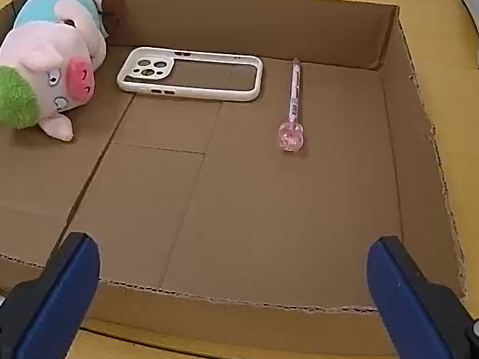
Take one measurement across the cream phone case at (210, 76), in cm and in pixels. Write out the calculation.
Actual size ≈ 15.3 cm
Edge pixels: (121, 69), (262, 80)
Apparent size = √((262 − 121)² + (80 − 69)²) = 141 px
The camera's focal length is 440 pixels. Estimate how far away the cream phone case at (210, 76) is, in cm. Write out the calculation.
Depth = focal length × actual size ÷ apparent size = 440 × 15.3 ÷ 141 = 47.7 cm
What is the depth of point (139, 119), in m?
0.411
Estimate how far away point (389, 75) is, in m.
0.436
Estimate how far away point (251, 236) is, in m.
0.308
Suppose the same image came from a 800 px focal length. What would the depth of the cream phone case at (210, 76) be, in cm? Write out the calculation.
Depth = focal length × actual size ÷ apparent size = 800 × 15.3 ÷ 141 = 86.8 cm
